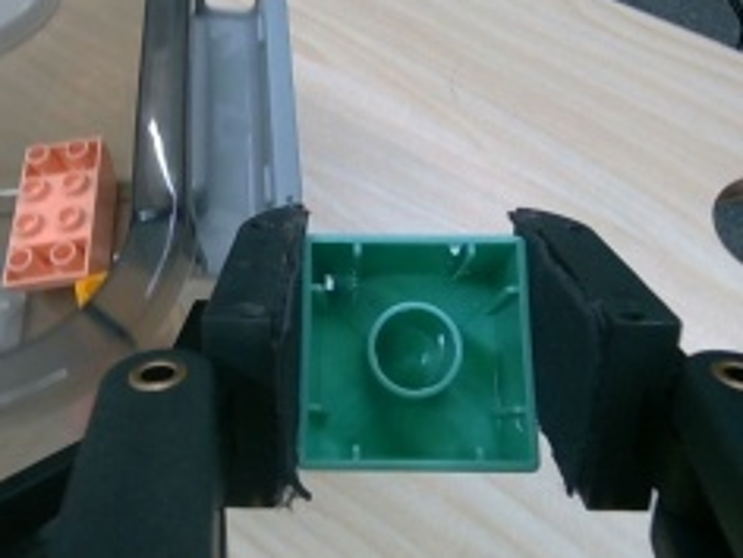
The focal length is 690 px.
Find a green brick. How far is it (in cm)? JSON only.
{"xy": [410, 351], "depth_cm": 9.4}
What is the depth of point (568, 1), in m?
0.346
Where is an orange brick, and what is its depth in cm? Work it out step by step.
Position in the image: (61, 215)
Edge pixels: (14, 212), (114, 212)
Size in the image = 114 − 14 = 100 px
True size ≈ 3.6 cm
Depth = focal length × true size / size in the image = 690 × 3.6 / 100 = 24.8 cm
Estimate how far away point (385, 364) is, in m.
0.094
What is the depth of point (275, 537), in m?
0.218
